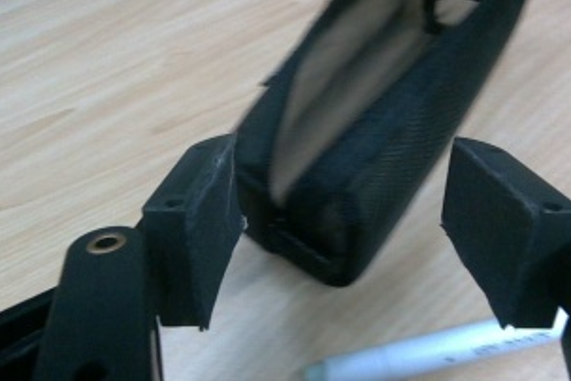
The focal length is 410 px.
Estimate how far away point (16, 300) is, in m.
0.18
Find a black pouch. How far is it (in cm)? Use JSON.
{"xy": [347, 127], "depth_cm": 14.0}
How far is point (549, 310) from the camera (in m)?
0.08
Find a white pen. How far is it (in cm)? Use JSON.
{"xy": [409, 357], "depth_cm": 14.7}
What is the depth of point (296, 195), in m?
0.14
